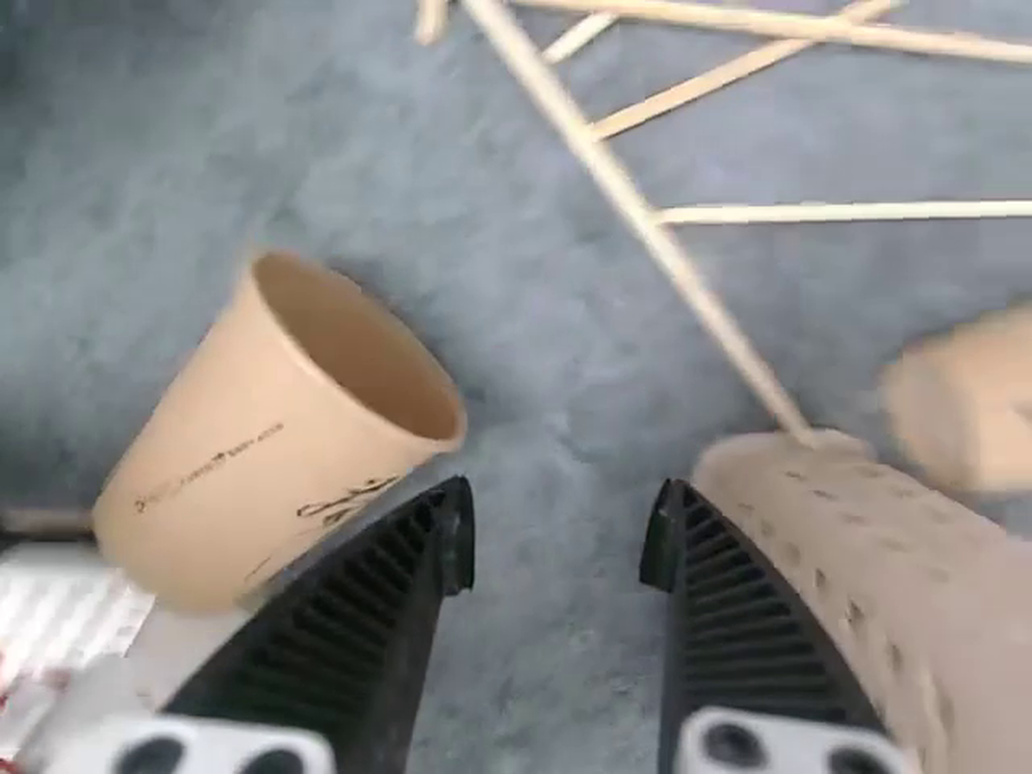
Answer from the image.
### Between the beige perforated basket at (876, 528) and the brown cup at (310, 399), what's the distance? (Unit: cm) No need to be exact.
14

